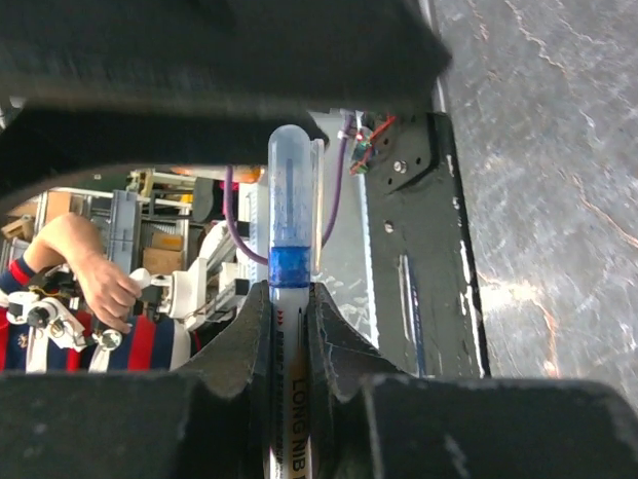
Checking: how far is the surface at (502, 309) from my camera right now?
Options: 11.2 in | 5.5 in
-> 11.2 in
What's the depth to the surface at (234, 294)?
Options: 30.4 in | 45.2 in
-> 30.4 in
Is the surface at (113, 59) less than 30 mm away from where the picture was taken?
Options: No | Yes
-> No
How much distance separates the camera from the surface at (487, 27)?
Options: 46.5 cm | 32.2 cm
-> 32.2 cm
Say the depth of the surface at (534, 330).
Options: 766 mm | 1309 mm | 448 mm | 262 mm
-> 262 mm
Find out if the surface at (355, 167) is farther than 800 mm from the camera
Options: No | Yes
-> No
